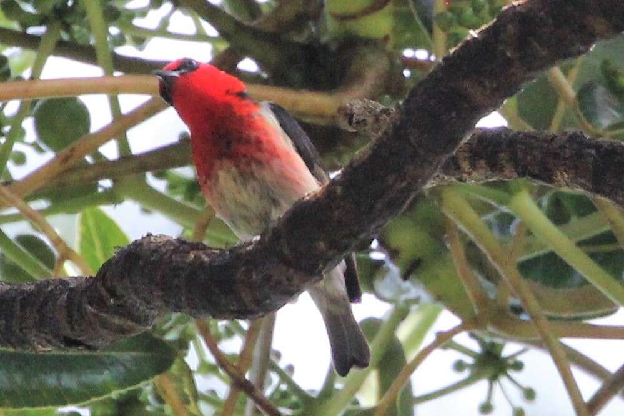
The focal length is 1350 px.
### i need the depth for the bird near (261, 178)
42.1 centimetres

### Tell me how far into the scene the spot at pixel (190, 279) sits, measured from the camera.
31.1 centimetres

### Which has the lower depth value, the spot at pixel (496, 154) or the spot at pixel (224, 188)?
The spot at pixel (496, 154)

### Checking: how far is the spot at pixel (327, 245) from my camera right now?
28.9 centimetres

